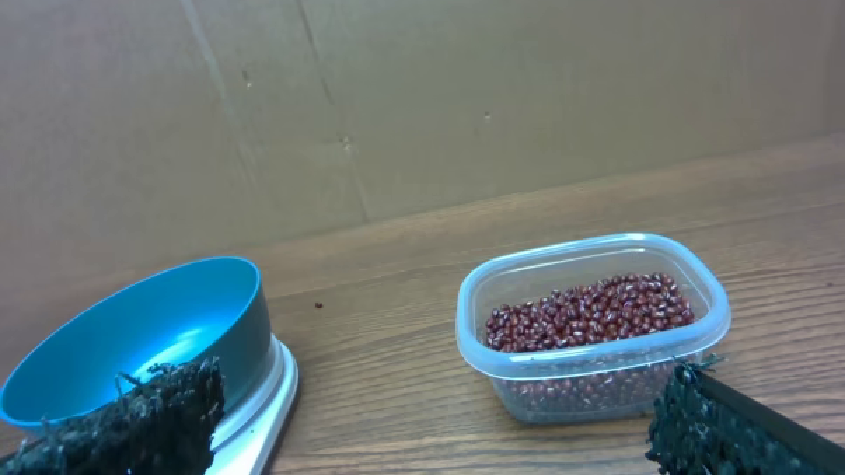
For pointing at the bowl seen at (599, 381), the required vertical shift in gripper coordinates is down.
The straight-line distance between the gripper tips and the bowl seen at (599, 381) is 18.9 cm.
